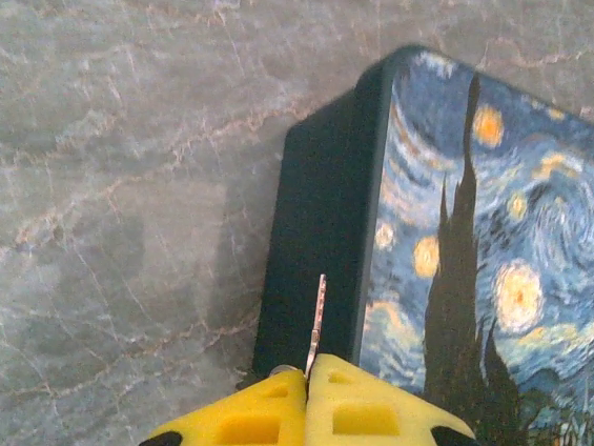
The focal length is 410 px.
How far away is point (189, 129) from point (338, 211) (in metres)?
0.075

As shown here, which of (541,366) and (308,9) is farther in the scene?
(308,9)

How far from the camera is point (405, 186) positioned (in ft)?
0.374

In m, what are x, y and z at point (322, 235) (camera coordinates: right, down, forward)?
(0.008, 0.004, 0.131)

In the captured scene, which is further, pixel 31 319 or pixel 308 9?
pixel 308 9

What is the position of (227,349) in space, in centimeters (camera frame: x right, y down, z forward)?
(-2.8, 5.1, 16.5)

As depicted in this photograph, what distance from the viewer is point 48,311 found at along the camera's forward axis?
0.140 metres

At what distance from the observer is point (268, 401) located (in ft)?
0.241

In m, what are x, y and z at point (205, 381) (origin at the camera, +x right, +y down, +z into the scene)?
(-0.036, 0.062, 0.161)

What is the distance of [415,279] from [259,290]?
0.077 metres

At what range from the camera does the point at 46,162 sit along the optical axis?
5.60 inches

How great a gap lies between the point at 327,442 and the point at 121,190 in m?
0.123

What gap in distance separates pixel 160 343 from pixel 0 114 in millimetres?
96

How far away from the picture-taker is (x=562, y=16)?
27.0cm

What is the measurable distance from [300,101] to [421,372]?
124 millimetres

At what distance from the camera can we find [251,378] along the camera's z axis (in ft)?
0.554

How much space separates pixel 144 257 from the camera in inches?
6.07

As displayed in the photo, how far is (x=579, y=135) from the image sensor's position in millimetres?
148

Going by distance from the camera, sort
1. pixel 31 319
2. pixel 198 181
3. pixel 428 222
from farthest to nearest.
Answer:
pixel 198 181, pixel 31 319, pixel 428 222

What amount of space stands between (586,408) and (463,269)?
77mm

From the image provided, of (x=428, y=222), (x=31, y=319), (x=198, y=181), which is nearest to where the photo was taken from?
(x=428, y=222)

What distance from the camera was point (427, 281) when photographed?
11.6cm

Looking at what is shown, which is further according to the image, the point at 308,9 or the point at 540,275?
the point at 308,9
